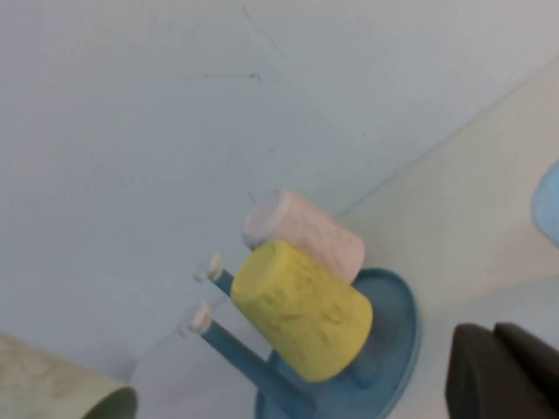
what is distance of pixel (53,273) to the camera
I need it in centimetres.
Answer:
I'd estimate 76.2 cm.
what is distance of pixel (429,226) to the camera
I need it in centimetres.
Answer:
I'd estimate 52.0 cm.
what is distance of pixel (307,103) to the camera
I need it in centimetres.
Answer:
I'd estimate 59.4 cm.
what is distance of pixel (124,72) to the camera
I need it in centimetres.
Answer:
I'd estimate 59.1 cm.
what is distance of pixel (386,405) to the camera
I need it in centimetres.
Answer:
I'd estimate 40.2 cm.
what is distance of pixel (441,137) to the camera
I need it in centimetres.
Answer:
I'd estimate 60.7 cm.
